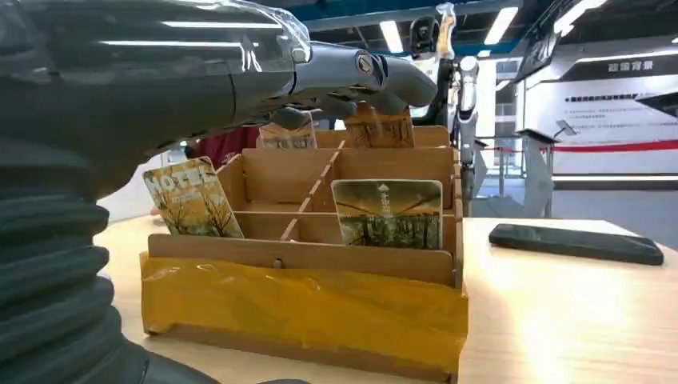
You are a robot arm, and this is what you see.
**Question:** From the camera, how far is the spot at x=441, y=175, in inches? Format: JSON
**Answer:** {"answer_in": 10.6}

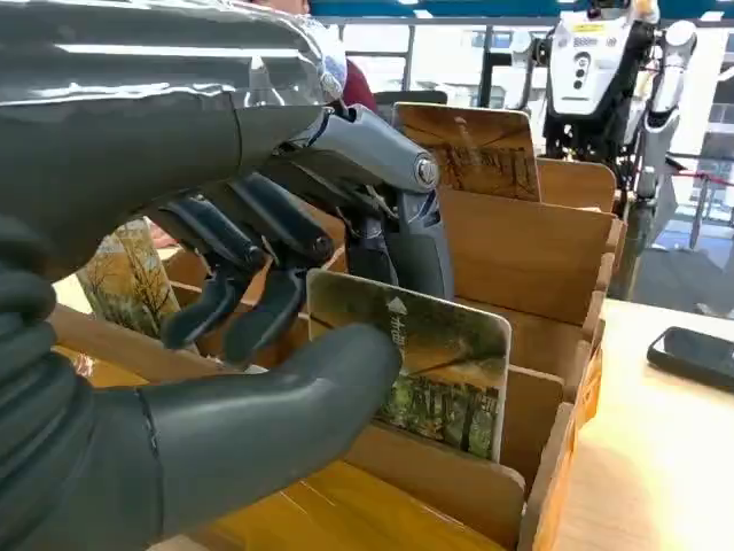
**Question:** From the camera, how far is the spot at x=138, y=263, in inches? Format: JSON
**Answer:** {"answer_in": 6.6}

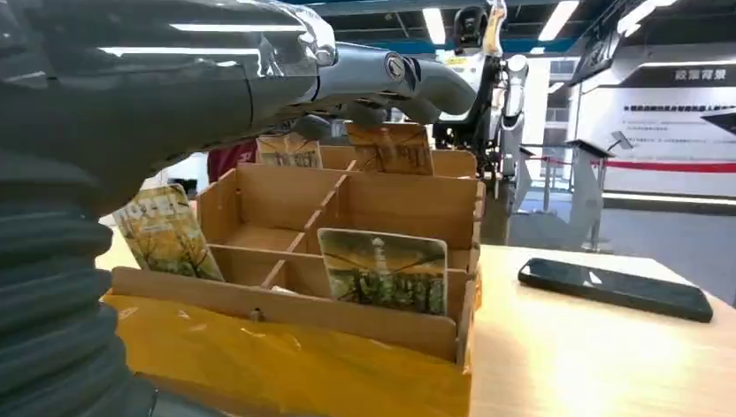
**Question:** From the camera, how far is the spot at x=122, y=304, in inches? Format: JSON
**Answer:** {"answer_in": 8.1}

